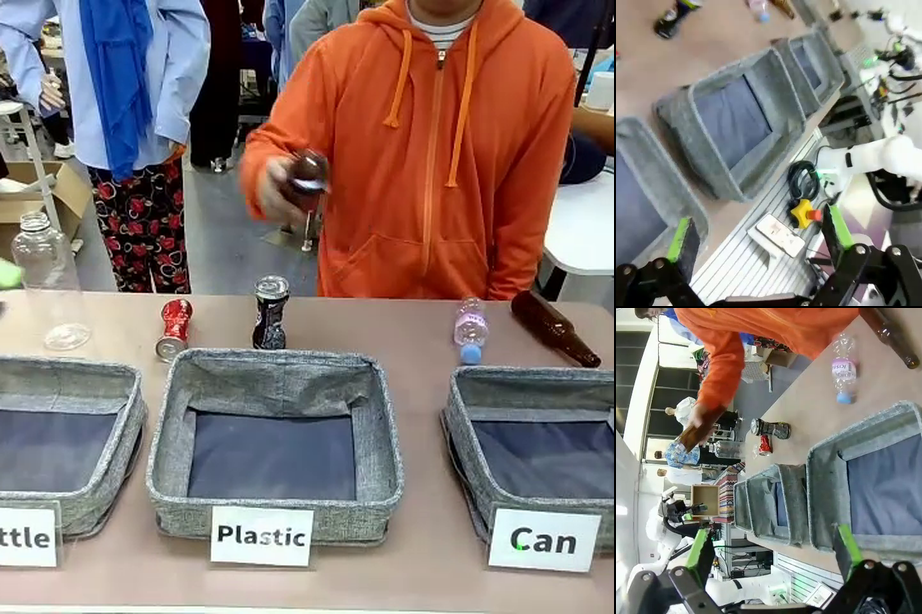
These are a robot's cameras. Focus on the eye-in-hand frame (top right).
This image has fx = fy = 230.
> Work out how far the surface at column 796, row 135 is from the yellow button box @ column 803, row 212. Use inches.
Somewhere around 12.8 in.
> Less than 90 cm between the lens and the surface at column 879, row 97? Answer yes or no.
no
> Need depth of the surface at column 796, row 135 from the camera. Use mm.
Somewhere near 552 mm.
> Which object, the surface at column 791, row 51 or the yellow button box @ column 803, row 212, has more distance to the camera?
The yellow button box @ column 803, row 212 is more distant.
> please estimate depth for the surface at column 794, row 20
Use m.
0.815 m, roughly.
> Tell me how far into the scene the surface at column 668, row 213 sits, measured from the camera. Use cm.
Close to 35.5 cm.
